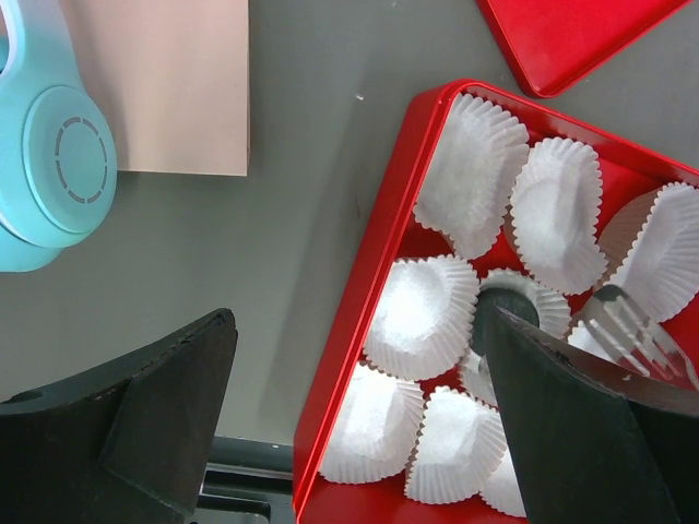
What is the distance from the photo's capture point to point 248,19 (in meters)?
0.204

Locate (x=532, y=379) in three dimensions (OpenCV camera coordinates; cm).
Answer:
(4.4, 2.9, 10.6)

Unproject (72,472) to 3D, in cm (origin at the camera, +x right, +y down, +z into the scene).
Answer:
(-4.5, 3.3, 6.7)

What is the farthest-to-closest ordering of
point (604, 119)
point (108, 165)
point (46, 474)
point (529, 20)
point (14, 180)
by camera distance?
point (604, 119), point (529, 20), point (108, 165), point (14, 180), point (46, 474)

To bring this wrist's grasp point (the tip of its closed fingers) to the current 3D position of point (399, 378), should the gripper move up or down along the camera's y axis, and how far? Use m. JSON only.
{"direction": "down", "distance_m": 0.050}

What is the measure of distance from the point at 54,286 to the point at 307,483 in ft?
0.591

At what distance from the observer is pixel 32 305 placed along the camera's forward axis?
24.3 cm

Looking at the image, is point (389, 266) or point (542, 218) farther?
point (542, 218)

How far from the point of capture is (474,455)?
0.963ft

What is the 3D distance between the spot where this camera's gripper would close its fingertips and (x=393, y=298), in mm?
116

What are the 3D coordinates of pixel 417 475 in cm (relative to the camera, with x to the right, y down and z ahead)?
(4.3, 14.7, 29.2)

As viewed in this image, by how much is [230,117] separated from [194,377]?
14.4 centimetres

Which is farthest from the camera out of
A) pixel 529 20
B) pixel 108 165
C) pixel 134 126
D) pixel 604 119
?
pixel 604 119

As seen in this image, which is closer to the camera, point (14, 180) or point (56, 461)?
point (56, 461)

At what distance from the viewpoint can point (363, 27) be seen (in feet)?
0.730

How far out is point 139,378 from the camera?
87mm

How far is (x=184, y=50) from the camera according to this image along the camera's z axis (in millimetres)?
203

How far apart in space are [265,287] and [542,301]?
169 mm

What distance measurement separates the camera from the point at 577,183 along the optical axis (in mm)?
245

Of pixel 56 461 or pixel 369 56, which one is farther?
pixel 369 56

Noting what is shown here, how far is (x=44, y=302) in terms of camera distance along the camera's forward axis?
243 millimetres

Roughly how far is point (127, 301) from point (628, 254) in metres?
0.290

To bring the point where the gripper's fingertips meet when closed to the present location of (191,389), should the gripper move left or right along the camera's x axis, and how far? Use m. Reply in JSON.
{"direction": "left", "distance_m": 0.044}

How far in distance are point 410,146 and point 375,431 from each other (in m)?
0.190

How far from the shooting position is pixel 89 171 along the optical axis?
17.3 cm

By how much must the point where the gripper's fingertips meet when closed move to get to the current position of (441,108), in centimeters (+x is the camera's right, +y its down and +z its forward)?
(3.6, -8.5, 3.1)

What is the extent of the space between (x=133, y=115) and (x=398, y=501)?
0.276m
